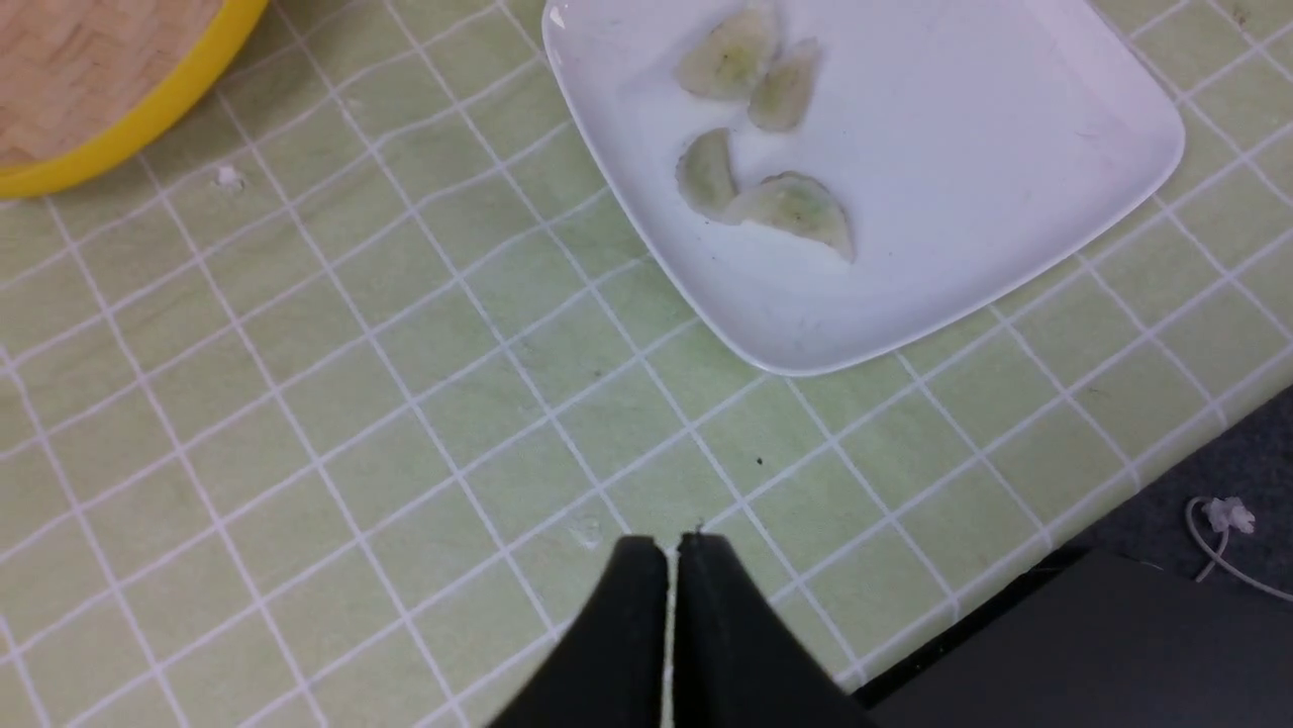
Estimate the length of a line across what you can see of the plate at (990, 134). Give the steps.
Actual size ~ 23.9 cm
Opposite edges: (611, 188), (1156, 188)
Size in pixels = 1156 - 611 = 545 px
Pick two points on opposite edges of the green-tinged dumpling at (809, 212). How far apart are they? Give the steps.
Actual size ~ 4.8 cm
Opposite edges: (745, 191), (848, 225)
Size in pixels = sqrt((848 - 745)**2 + (225 - 191)**2) = 108 px
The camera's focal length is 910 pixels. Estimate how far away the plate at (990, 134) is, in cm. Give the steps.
Distance = focal length * actual size / size in pixels = 910 * 23.9 / 545 = 39.9 cm
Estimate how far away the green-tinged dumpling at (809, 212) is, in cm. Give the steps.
Distance = focal length * actual size / size in pixels = 910 * 4.8 / 108 = 40.4 cm
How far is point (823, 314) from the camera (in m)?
0.41
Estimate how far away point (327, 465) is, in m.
0.40
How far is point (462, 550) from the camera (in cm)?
38.7
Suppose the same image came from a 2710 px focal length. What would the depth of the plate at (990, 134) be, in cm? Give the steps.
Distance = focal length * actual size / size in pixels = 2710 * 23.9 / 545 = 118.8 cm
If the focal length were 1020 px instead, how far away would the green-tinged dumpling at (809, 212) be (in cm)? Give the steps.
Distance = focal length * actual size / size in pixels = 1020 * 4.8 / 108 = 45.3 cm
